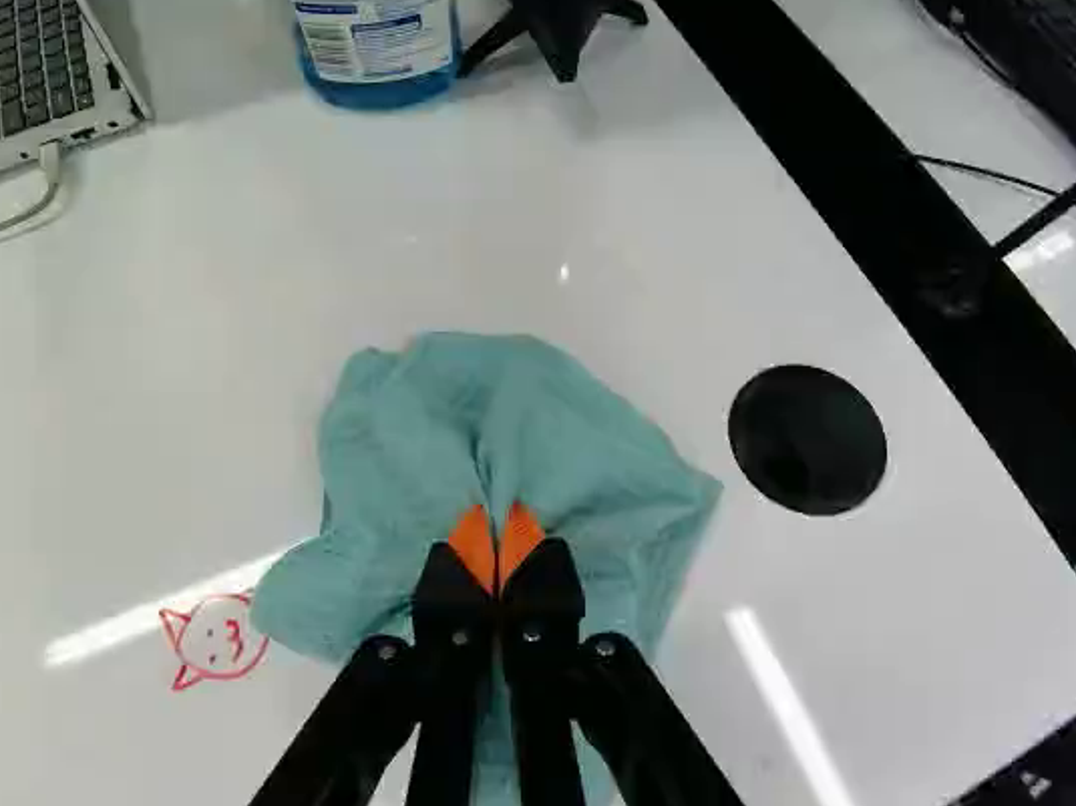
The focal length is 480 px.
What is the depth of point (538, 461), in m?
0.212
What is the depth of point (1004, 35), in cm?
33.6
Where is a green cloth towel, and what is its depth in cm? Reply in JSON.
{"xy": [437, 429], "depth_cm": 22.1}
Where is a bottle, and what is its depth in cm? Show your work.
Pixel: (375, 13)
Edges: (296, 25), (457, 25)
Size in pixels = 457 - 296 = 161 px
Real size ≈ 9.8 cm
Depth = focal length × real size / size in pixels = 480 × 9.8 / 161 = 29.2 cm
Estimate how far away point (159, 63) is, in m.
0.355
